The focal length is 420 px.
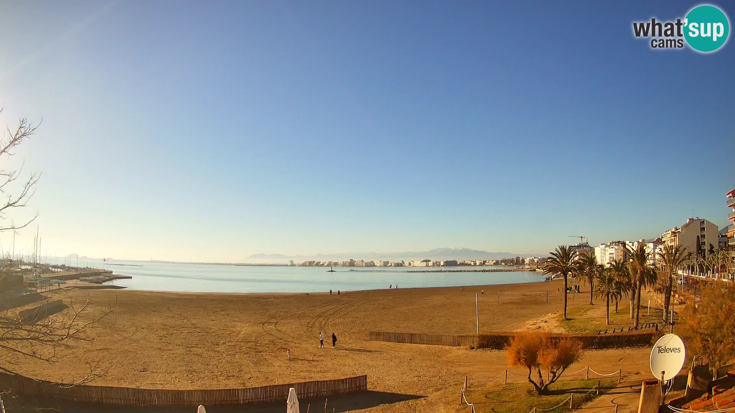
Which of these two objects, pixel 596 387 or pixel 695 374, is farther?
pixel 596 387

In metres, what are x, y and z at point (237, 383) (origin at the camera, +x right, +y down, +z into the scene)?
(-7.70, 10.51, 24.78)

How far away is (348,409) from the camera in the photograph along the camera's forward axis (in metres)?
20.5

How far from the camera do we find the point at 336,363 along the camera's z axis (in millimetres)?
29438

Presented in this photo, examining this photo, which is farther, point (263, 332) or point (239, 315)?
point (239, 315)

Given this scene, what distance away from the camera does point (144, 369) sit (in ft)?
90.4

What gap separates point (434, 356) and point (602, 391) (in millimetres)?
12990

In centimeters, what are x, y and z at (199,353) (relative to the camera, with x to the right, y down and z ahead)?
(-1298, 1138, 3234)

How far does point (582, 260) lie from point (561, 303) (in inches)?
402

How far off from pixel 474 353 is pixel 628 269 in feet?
73.6

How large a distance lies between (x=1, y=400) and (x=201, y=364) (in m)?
24.2

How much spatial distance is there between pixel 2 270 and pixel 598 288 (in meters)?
50.2

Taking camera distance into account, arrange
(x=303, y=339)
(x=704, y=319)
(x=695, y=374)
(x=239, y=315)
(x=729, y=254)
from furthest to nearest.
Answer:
(x=729, y=254), (x=239, y=315), (x=303, y=339), (x=704, y=319), (x=695, y=374)

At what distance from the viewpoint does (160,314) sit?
53.3 m

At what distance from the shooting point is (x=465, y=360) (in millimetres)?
29109

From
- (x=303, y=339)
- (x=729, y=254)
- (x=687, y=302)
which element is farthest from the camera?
(x=729, y=254)

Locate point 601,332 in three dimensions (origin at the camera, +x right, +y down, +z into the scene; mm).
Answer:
(18166, 9802, 32406)

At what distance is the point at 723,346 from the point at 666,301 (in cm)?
1843

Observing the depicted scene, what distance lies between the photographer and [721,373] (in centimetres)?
1945

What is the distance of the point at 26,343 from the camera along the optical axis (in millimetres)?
30797

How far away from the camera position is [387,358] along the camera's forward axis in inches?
1197

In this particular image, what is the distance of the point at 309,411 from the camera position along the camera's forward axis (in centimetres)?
2006

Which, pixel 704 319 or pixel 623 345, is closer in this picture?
pixel 704 319
